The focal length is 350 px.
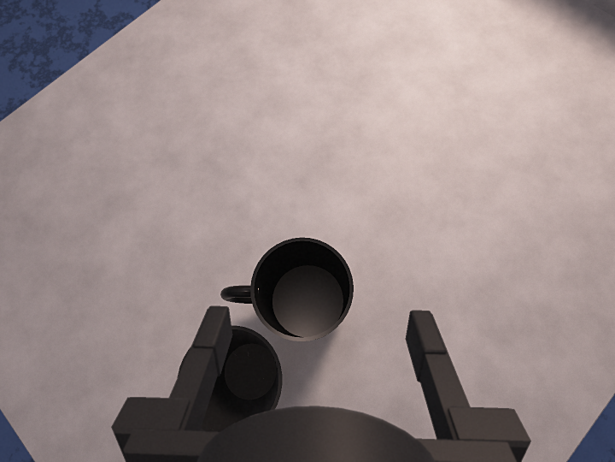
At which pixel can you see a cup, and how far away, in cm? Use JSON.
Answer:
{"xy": [243, 381], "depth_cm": 36.6}

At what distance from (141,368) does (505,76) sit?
562mm

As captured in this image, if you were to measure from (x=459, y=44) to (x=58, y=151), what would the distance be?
21.65 inches

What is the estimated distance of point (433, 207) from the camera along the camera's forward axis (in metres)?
0.41

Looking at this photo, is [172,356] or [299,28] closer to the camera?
[172,356]

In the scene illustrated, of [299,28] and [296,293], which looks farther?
[299,28]

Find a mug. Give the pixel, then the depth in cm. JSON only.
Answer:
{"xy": [298, 289], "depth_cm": 39.0}

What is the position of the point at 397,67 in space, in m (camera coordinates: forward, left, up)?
(0.473, -0.120, 0.218)

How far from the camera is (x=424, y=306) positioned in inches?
15.07

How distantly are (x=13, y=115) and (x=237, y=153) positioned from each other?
1.037 feet

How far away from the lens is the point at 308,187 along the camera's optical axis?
0.43 metres

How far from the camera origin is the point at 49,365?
0.38 meters

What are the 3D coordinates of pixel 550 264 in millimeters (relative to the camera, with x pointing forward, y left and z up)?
(389, -267, -37)

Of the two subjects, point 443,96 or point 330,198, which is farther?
point 443,96

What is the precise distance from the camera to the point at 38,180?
0.45 metres

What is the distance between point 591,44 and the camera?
1.539 ft

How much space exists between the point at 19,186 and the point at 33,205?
0.04 m

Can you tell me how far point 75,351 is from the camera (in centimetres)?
38.6

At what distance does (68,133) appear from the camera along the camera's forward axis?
0.47 m
